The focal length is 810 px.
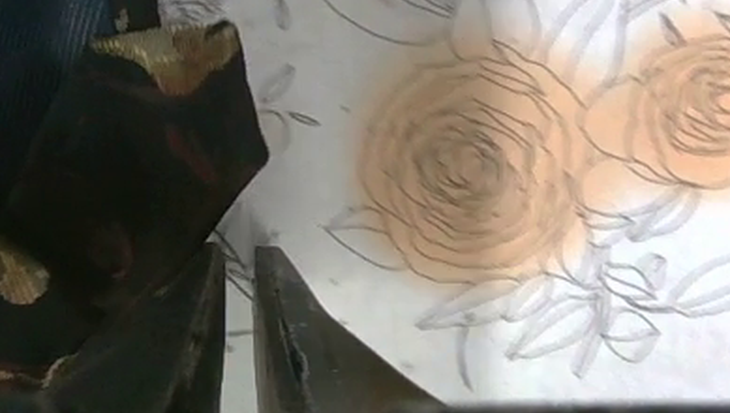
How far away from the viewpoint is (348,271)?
15.3 cm

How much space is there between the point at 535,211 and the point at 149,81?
0.237ft

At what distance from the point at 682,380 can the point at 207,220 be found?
90 millimetres

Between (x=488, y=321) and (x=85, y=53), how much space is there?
8.7 cm

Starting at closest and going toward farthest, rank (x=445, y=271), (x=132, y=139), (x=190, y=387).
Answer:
(x=190, y=387) → (x=132, y=139) → (x=445, y=271)

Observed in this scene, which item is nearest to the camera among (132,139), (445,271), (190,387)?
(190,387)

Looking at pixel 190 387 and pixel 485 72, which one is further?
pixel 485 72

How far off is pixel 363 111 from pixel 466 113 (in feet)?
0.060

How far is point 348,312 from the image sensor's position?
154 millimetres

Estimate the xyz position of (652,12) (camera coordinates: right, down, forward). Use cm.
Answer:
(4.8, -3.4, 14.6)

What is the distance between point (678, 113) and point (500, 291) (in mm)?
44

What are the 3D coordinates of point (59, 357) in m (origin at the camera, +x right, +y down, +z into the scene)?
(-0.047, 0.023, 0.121)

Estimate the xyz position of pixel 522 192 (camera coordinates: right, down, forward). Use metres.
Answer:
(0.027, -0.003, 0.151)

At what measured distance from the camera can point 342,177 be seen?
0.491 ft

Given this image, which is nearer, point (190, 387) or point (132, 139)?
point (190, 387)

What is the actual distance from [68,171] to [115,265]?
0.018 metres

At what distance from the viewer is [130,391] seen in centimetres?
8.0

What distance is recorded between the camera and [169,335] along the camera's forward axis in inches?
3.90

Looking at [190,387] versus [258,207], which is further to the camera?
[258,207]

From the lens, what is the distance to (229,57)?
0.137 meters

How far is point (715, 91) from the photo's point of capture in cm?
14.8

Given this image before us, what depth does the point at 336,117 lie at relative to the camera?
14.8 cm

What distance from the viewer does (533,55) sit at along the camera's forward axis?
147mm
